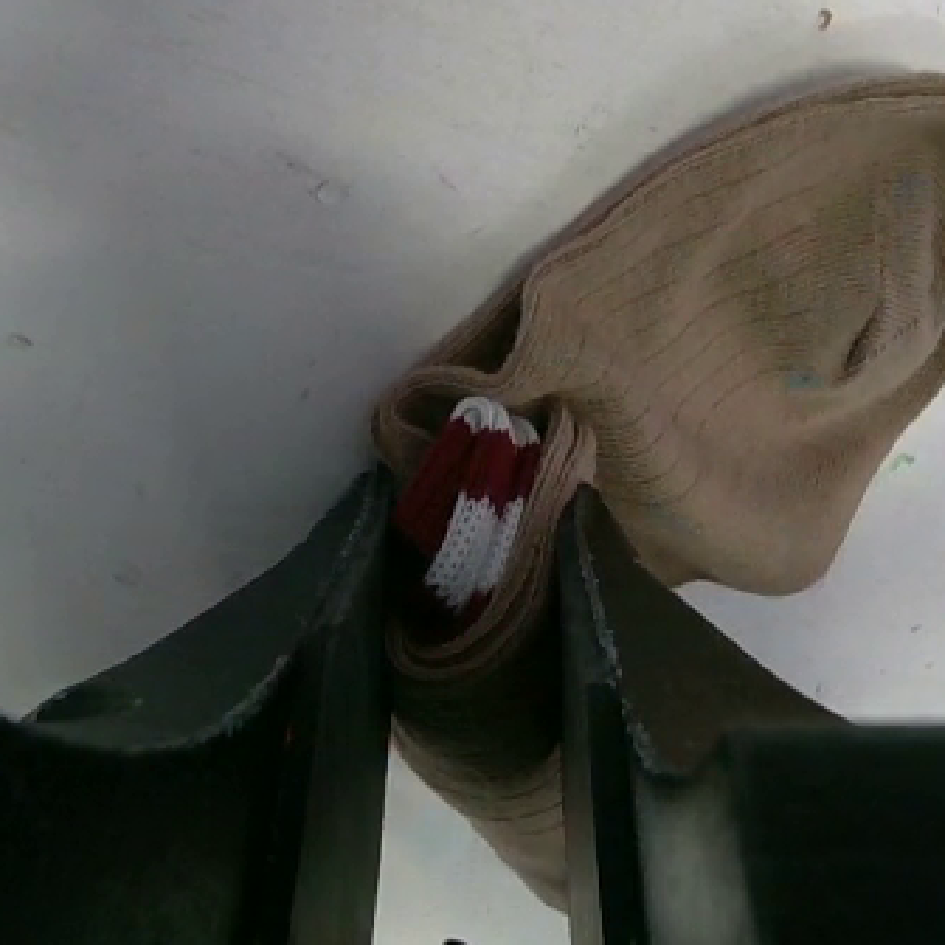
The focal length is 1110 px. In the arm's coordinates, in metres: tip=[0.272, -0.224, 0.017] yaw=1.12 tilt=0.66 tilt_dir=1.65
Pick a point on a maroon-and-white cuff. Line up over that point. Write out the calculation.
Maroon-and-white cuff: pixel (468, 502)
Going straight down, the gripper lands at: (483, 503)
Error right in the image ≈ -0.007 m
Error up in the image ≈ 0.010 m
Image right, in the arm's axes = (cos(yaw), sin(yaw)) = (cos(1.12), sin(1.12)) = (0.436, 0.900)
Image up, in the arm's axes = (-sin(yaw), cos(yaw)) = (-0.900, 0.436)
Move = error right * image right + error up * image up = -0.007 * (0.436, 0.900) + 0.010 * (-0.900, 0.436) = (-0.012, -0.002) m
Goal = tip + move = (0.272, -0.224) + (-0.012, -0.002) = (0.260, -0.226) m
Distance to move = sqrt((-0.012)^2 + (-0.002)^2) = 0.012 m
Lined up before the move (within 0.02 m)? 0.012 < 0.02, so yes
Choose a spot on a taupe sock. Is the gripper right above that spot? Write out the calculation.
Taupe sock: pixel (786, 352)
Going straight down, the gripper lands at: (483, 503)
Error right in the image ≈ 0.055 m
Error up in the image ≈ 0.006 m
Image right, in the arm's axes = (cos(yaw), sin(yaw)) = (cos(1.12), sin(1.12)) = (0.436, 0.900)
Image up, in the arm's axes = (-sin(yaw), cos(yaw)) = (-0.900, 0.436)
Move = error right * image right + error up * image up = 0.055 * (0.436, 0.900) + 0.006 * (-0.900, 0.436) = (0.019, 0.052) m
Goal = tip + move = (0.272, -0.224) + (0.019, 0.052) = (0.291, -0.172) m
Distance to move = sqrt(0.019^2 + 0.052^2) = 0.055 m
Lined up (within 0.02 m)? 0.055 >= 0.02, so no
